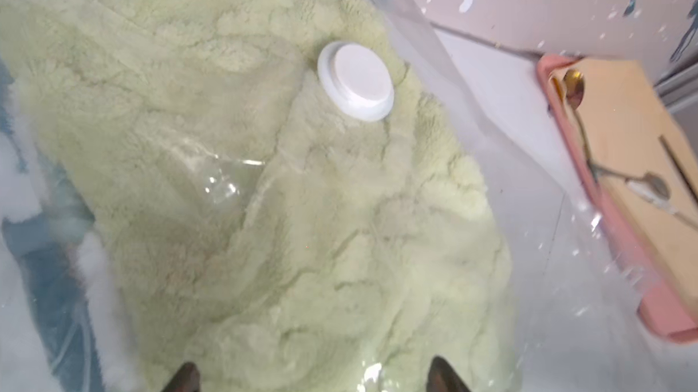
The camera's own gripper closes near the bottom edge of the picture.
<question>How far does the camera sit from the round white valve cap at (353, 72)? A rough figure will do.</question>
<answer>223 mm</answer>
<question>Sideways, where's the round white valve cap at (353, 72) compared to the fingertips? A rough figure will do.</question>
<answer>Right: 25 mm</answer>
<question>Tell me whether the round white valve cap at (353, 72) is above or below the gripper axis in the wrist view, and how far. A rough figure will do.</question>
<answer>Up: 28 mm</answer>
